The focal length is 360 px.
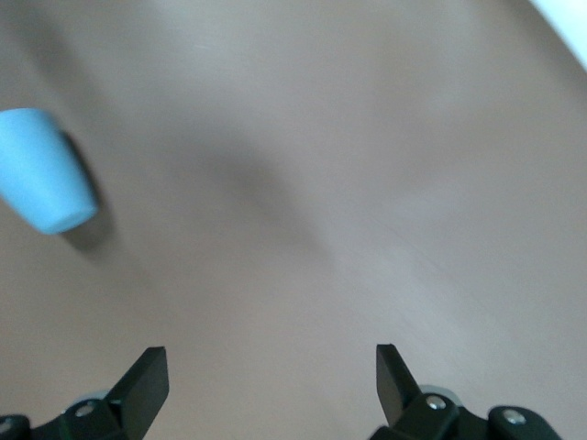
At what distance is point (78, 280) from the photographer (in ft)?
1.236

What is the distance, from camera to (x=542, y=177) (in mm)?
348

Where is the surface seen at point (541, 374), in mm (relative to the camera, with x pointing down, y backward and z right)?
(154, -353, 247)

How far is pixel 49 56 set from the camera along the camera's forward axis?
0.378 meters

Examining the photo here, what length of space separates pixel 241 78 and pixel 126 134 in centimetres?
13.5

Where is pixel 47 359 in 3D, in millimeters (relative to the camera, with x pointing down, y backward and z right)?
(150, -380, -269)

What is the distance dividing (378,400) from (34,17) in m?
0.543

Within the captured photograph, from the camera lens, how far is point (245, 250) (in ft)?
1.204

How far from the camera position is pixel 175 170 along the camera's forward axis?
1.211ft

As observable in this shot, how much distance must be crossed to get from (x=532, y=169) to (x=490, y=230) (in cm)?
7.3

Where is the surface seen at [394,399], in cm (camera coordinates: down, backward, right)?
(6.1, -12.0, 3.4)

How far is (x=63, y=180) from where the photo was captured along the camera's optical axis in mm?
338

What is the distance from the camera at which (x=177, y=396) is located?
0.374 m

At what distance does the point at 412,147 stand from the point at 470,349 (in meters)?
0.213

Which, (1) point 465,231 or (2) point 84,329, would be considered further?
(2) point 84,329

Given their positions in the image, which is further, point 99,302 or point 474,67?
point 99,302

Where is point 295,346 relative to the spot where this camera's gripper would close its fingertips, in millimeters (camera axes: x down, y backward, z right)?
(69, -203, 11)

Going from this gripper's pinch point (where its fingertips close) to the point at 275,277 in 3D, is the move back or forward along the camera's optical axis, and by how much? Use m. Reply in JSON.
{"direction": "forward", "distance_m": 0.202}

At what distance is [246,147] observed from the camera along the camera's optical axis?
36.4cm

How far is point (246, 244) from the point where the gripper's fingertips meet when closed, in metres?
0.210

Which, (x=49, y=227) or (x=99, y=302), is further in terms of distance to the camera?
(x=99, y=302)

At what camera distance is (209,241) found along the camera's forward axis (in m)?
0.369

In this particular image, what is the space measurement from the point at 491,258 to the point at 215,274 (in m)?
0.280

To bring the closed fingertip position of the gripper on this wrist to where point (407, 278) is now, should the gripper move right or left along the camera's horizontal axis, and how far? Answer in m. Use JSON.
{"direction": "right", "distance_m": 0.124}

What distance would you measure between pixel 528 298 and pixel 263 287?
0.267 metres
